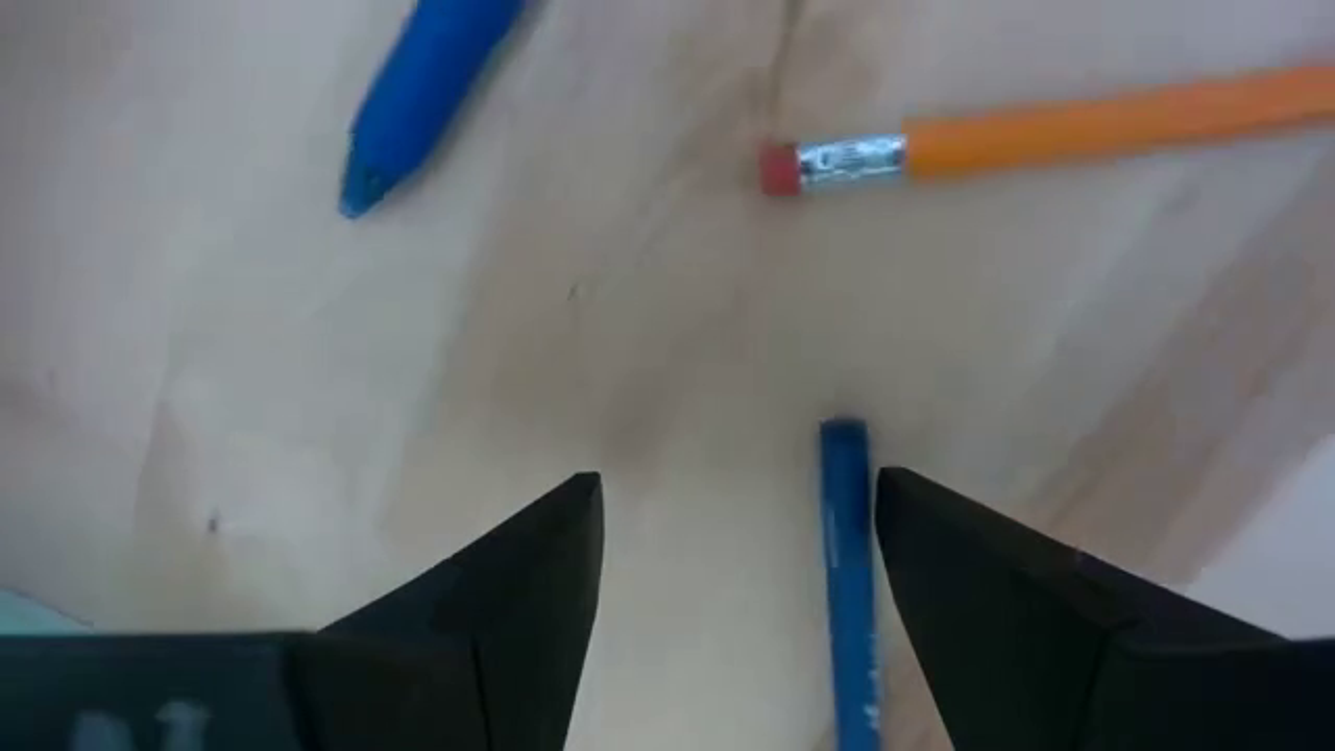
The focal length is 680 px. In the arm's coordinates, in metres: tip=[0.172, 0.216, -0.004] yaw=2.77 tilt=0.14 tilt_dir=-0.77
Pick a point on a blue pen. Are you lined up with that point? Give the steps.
Blue pen: at (843, 564)
Going straight down, the gripper lands at: (738, 488)
Offset right in the picture ≈ 0.018 m
Offset up in the picture ≈ -0.013 m
Picture right, in the arm's axes = (cos(yaw), sin(yaw)) = (cos(2.77), sin(2.77)) = (-0.932, 0.363)
Picture up, in the arm's axes = (-sin(yaw), cos(yaw)) = (-0.363, -0.932)
Move = offset right × picture right + offset up × picture up = 0.018 × (-0.932, 0.363) + (-0.013) × (-0.363, -0.932) = (-0.012, 0.019) m
Goal = tip + move = (0.172, 0.216) + (-0.012, 0.019) = (0.160, 0.235) m
Distance to move = √((-0.012)² + 0.019²) = 0.022 m
Lined up (within 0.02 m)? 0.022 ≥ 0.02, so no
